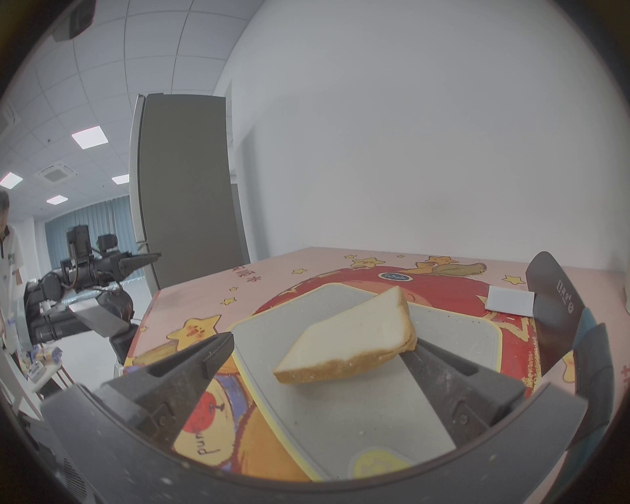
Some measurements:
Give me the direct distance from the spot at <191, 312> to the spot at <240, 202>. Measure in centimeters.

119.7 cm or so.

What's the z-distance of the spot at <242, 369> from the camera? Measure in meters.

Its depth is about 0.131 m.

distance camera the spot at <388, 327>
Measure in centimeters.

Looks like 9.6 cm.

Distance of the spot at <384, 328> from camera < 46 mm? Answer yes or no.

No.

